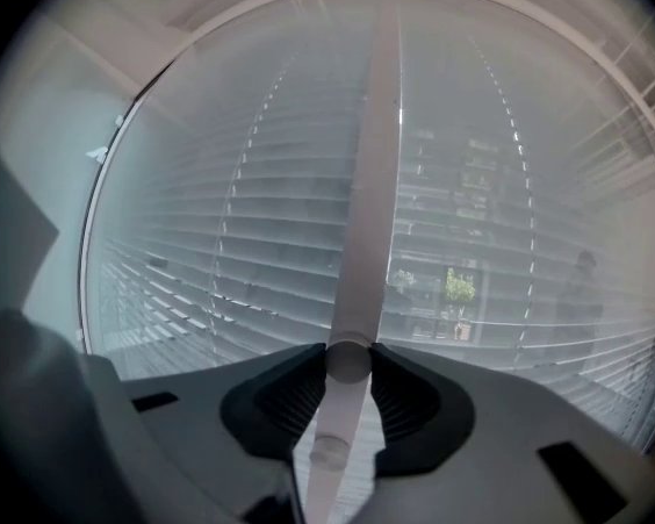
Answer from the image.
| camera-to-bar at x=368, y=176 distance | 11.1 cm |
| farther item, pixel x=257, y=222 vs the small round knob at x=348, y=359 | Pixel x=257, y=222 |
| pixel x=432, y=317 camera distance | 12.8 cm |
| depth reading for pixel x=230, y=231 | 18.9 cm |
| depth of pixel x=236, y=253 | 18.4 cm |
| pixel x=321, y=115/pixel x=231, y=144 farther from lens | Pixel x=231, y=144 |
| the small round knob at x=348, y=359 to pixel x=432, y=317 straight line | 8.2 cm |
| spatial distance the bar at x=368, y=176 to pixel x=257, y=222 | 12.4 cm |
